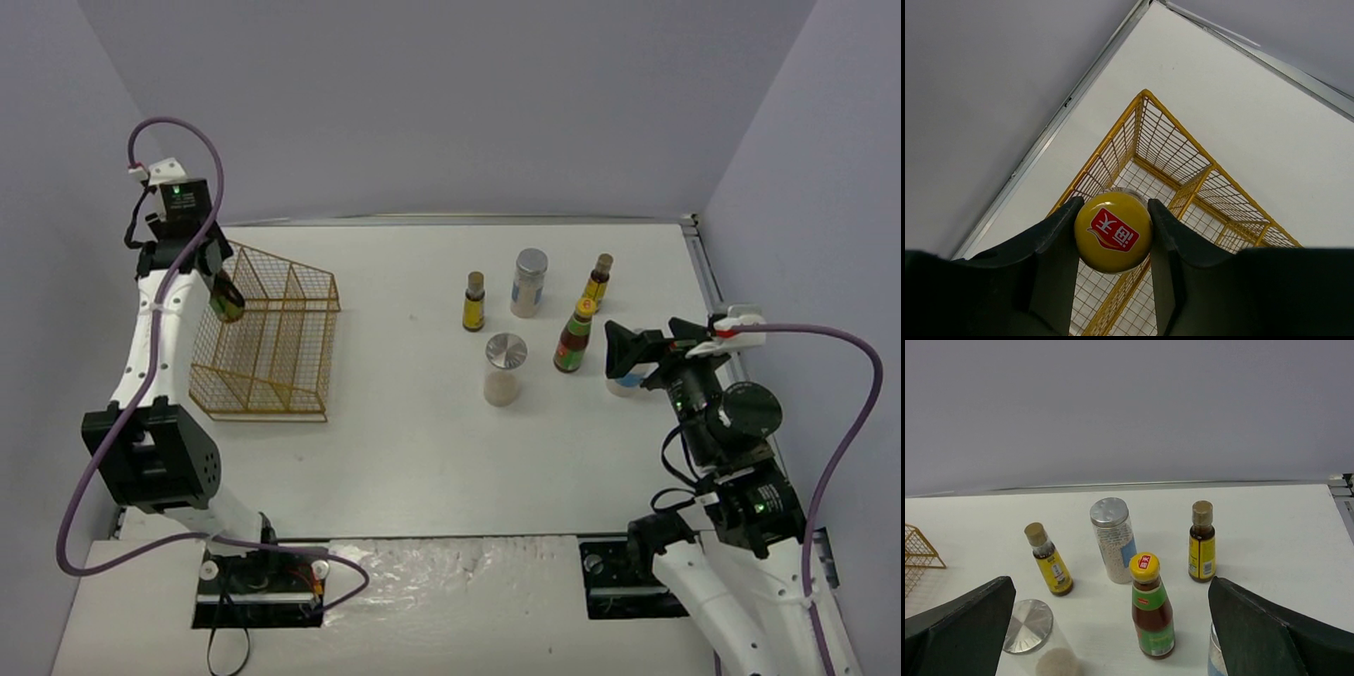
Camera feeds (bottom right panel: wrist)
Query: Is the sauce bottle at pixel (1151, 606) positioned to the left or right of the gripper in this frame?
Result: Confirmed: right.
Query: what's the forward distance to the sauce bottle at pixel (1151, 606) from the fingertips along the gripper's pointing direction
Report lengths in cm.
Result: Looks like 10.6 cm.
